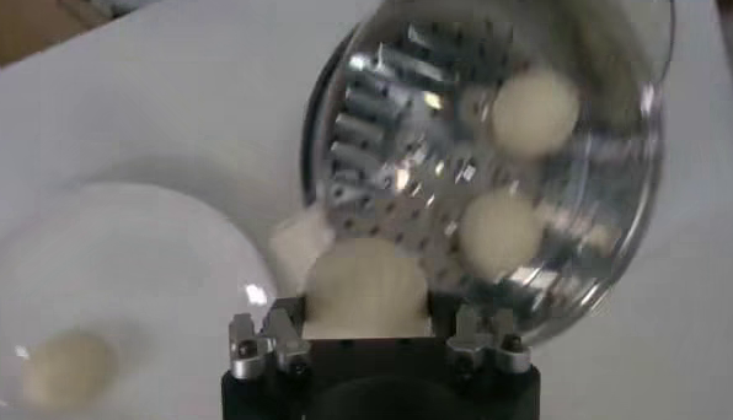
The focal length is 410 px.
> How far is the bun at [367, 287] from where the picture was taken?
Roughly 234 mm.
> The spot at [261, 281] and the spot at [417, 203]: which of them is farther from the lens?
The spot at [261, 281] is further.
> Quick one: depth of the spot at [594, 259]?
Depth: 362 mm.
